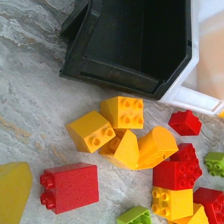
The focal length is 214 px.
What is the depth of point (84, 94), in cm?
23.2
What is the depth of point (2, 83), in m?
0.19
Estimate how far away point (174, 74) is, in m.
0.22
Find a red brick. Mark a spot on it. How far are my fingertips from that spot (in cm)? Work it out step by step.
Where the fingertips would meet: at (136, 174), depth ≈ 9.3 cm
Red brick: at (69, 186), depth ≈ 17.5 cm
Forward = object depth - fingertip depth = 17.5 - 9.3 = 8.2 cm
Right of the fingertips ≈ -5.5 cm
Down from the fingertips ≈ 4.1 cm
Straight-line distance = √(forward² + right² + down²) = √(8.2² + (-5.5)² + 4.1²) = 10.7 cm
